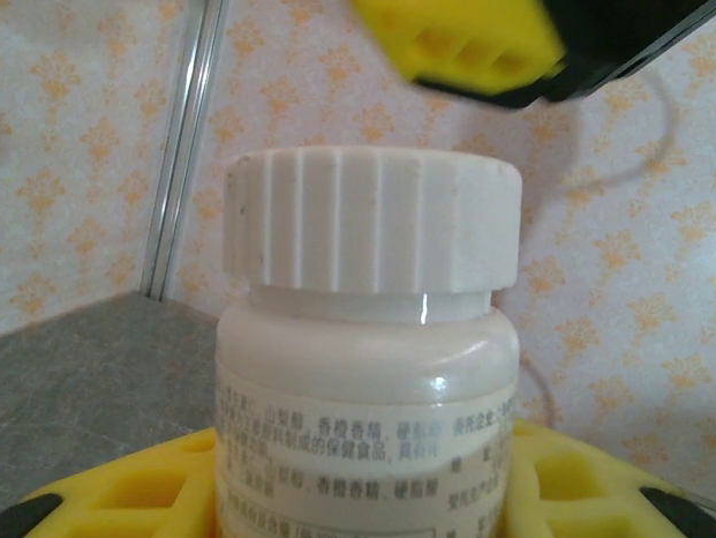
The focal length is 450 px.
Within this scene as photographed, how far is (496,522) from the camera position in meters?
0.067

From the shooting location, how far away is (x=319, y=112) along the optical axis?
2.073 ft

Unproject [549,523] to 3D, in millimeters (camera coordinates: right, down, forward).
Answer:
(26, 34, 61)

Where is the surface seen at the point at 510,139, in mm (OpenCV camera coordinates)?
(197, -168, 587)

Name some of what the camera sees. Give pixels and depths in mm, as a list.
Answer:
- bottle (370, 338): 57 mm

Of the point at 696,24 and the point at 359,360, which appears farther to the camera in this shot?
the point at 696,24

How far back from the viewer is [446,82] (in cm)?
12.4

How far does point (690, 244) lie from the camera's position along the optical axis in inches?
22.19

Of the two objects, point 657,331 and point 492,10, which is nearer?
point 492,10

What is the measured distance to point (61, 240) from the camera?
1.773ft

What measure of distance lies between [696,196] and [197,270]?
696mm

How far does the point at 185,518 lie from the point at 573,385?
0.664 metres

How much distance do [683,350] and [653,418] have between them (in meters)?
0.102

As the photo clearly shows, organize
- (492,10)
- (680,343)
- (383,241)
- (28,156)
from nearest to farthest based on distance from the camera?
1. (383,241)
2. (492,10)
3. (28,156)
4. (680,343)

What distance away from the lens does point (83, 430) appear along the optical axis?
40.2 cm

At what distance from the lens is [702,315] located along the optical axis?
576 mm

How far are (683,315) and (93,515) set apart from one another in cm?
69.1

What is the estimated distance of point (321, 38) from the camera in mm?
612
